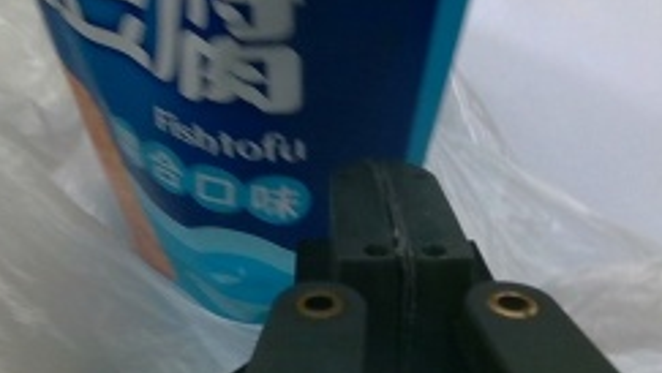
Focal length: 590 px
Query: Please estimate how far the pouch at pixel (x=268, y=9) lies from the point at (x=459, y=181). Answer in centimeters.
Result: approx 18.2 centimeters
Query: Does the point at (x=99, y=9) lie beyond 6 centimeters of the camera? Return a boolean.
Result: true
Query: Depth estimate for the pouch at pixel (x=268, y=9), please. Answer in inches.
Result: 4.2 inches from the camera.
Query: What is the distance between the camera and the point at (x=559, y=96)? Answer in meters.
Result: Close to 0.304 meters.
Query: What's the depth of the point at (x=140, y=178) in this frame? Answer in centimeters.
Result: I'd estimate 16.2 centimeters.
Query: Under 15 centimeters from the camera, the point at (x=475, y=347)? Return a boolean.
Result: true
